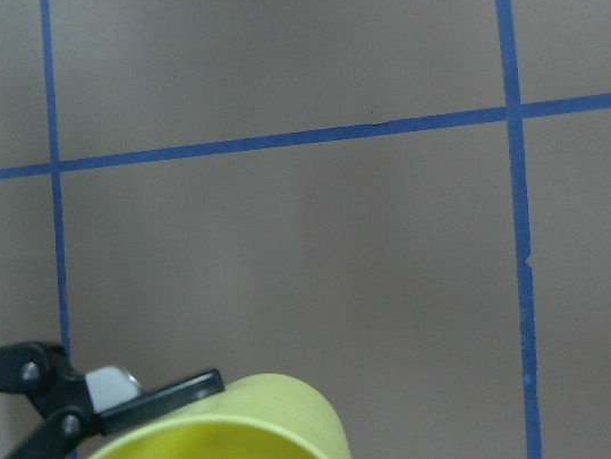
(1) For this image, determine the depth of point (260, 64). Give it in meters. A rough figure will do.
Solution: About 0.42 m from the camera.
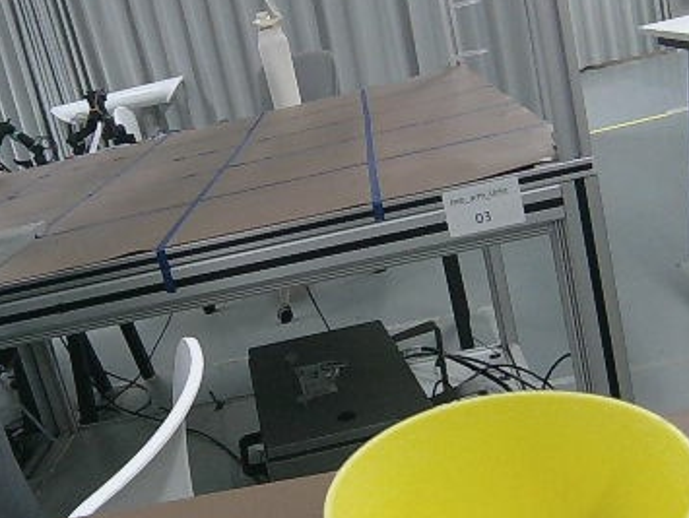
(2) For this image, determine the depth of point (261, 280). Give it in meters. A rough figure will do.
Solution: About 0.99 m from the camera.
